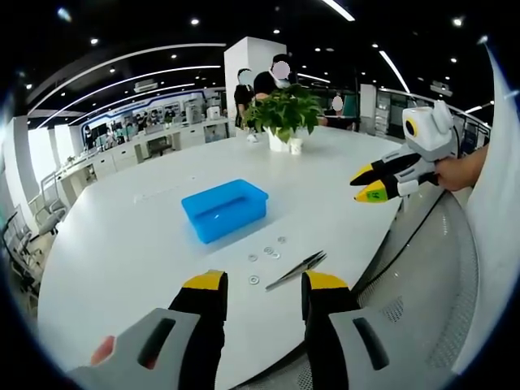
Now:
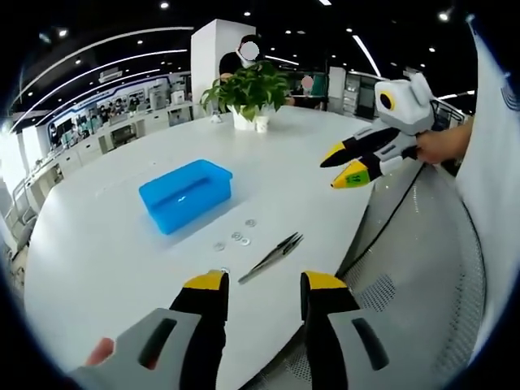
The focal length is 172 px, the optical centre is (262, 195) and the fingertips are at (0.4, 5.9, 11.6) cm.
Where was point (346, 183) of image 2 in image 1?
[367, 198]
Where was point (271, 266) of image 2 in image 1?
[295, 278]
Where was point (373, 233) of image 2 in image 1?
[390, 257]
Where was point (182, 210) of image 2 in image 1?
[220, 223]
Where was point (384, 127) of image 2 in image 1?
[410, 152]
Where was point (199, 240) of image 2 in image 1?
[234, 251]
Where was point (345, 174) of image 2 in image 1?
[367, 190]
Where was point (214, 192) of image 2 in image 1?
[251, 210]
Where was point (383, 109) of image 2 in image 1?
[408, 135]
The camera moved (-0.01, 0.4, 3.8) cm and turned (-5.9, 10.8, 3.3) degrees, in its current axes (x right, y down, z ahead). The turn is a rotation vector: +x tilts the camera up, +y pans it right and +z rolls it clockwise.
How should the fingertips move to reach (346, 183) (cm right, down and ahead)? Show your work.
Same point in image 1: (367, 198)
Lens distortion: too large to triangulate
Depth ≈ 19.0 cm
Right of the camera ≈ 10.1 cm
Down from the camera ≈ -1.5 cm
Offset = (right, down, depth) − fingertips = (10.1, -1.5, 19.0) − (0.4, 5.9, 11.6) = (9.7, -7.4, 7.4) cm
Would the fingertips close on that exact spot? no
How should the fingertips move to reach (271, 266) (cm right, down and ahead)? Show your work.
Same point in image 1: (295, 278)
Lens distortion: too large to triangulate
Depth ≈ 22.1 cm
Right of the camera ≈ 1.1 cm
Down from the camera ≈ 9.8 cm
Offset = (right, down, depth) − fingertips = (1.1, 9.8, 22.1) − (0.4, 5.9, 11.6) = (0.7, 3.9, 10.5) cm
Would the fingertips close on that exact spot? no
